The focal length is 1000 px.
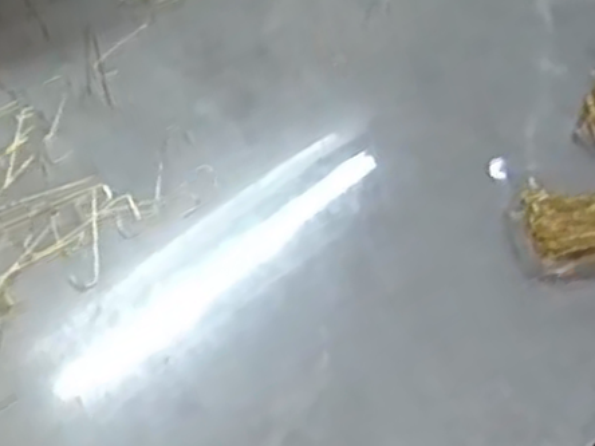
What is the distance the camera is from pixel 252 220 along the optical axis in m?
0.515

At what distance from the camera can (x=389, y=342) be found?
1.571ft

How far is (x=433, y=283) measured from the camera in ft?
1.645

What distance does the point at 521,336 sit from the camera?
19.05 inches

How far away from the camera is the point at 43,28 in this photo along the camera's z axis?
58.6cm

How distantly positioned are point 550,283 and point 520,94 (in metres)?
0.142

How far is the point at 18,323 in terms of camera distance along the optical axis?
45.0 cm

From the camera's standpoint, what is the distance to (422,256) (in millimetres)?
512

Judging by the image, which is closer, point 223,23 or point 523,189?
point 523,189

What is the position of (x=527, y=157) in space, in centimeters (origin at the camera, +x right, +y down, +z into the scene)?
(12.7, -3.6, 57.3)

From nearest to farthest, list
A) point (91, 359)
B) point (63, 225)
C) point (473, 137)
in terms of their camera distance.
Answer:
point (91, 359) < point (63, 225) < point (473, 137)

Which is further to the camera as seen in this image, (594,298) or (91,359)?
(594,298)

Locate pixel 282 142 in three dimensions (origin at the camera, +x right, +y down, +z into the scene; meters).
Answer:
(-0.009, -0.044, 0.550)

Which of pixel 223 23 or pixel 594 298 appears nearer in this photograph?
pixel 594 298

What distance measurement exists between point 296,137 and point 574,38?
201 millimetres

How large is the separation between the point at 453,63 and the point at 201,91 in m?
0.157

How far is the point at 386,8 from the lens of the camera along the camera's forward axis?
0.652 meters

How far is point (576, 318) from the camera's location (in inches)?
19.52

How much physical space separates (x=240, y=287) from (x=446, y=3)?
273 mm

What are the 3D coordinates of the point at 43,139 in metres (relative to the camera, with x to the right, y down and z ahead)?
(-0.135, -0.044, 0.524)

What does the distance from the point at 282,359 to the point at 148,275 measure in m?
0.076

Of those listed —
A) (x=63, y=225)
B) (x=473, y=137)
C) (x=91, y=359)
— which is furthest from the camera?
(x=473, y=137)

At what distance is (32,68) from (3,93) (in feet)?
0.085
